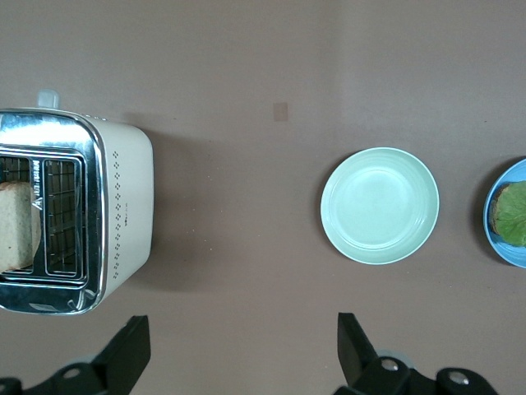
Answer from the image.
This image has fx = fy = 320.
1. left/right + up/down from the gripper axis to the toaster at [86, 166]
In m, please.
left 0.194, then up 0.084
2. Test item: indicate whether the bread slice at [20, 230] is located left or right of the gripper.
left
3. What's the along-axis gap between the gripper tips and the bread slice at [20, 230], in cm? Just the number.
20.8
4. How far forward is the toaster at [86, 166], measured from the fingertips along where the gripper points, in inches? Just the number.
8.1
